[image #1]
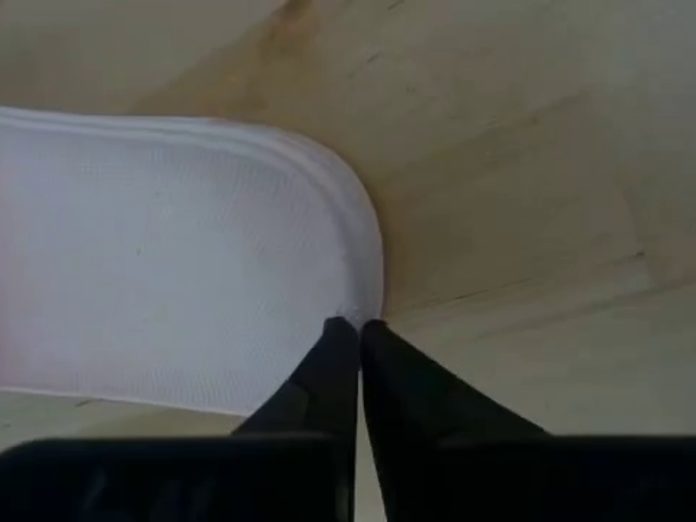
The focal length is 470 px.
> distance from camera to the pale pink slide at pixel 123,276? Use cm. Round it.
around 15 centimetres
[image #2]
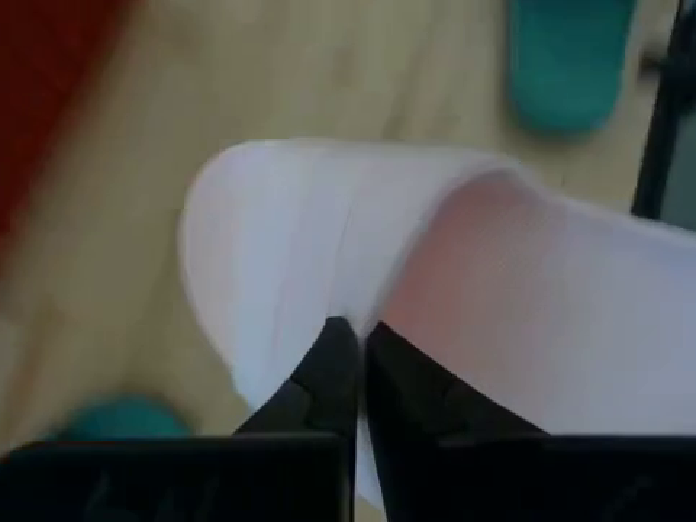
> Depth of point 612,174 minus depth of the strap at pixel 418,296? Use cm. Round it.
around 20 centimetres
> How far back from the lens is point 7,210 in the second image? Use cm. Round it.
around 36 centimetres
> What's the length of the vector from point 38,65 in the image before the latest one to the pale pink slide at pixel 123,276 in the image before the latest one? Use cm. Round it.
around 7 centimetres
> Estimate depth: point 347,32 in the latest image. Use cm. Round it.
around 40 centimetres
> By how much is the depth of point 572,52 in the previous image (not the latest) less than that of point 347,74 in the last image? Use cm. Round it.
30 centimetres
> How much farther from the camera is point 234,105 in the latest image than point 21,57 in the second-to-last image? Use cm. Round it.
26 centimetres
